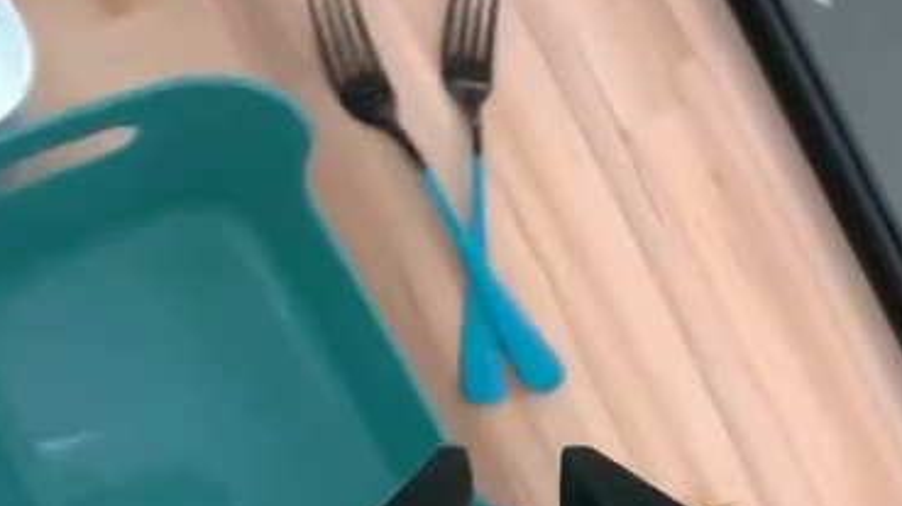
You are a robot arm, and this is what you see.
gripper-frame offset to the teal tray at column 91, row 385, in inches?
Move the gripper 5.5 in left, 2.3 in down and 6.5 in forward.
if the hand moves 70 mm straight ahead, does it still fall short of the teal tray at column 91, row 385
Yes.
